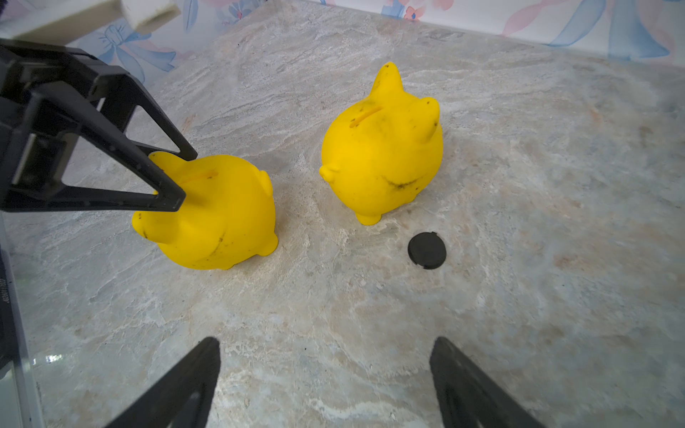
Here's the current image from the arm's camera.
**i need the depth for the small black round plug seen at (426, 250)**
Around 23.8cm.

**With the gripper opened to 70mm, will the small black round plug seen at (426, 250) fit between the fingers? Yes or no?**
Yes.

